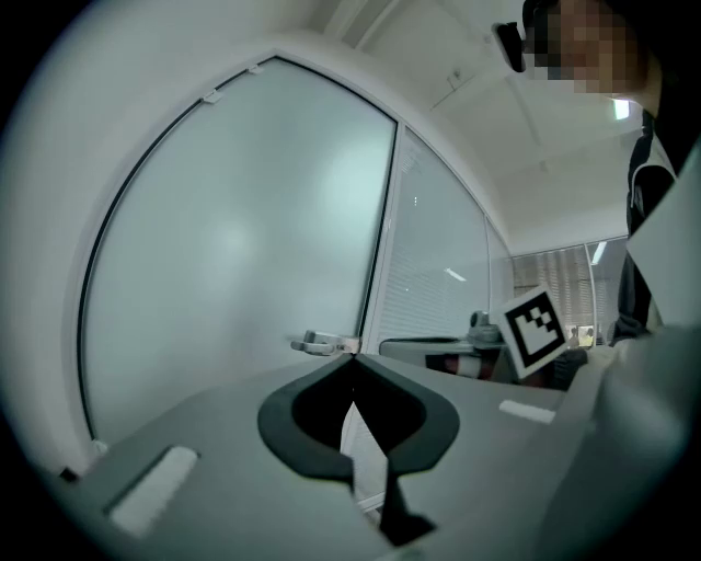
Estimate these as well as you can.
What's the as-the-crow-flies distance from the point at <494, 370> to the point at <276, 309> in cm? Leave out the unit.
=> 46.4
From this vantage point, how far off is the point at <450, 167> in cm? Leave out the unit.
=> 101.2
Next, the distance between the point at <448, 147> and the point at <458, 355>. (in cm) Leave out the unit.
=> 171.7
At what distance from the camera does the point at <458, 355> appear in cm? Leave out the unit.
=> 13.6
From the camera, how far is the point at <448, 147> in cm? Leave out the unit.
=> 109.0
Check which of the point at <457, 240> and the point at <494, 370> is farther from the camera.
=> point at <457, 240>
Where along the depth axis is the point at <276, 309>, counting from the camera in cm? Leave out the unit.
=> 43.0
